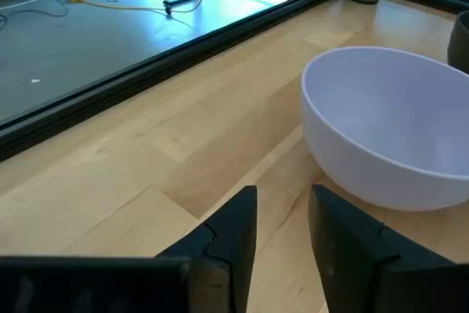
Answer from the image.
Give the lateral move that would center the gripper on the bowl seen at 417,137.
Options: left by 0.133 metres | right by 0.133 metres

right by 0.133 metres

In the direction the gripper is pointing, how far off is the bowl seen at 417,137?
Options: 1.249 metres | 0.634 metres | 0.321 metres | 0.163 metres

0.163 metres

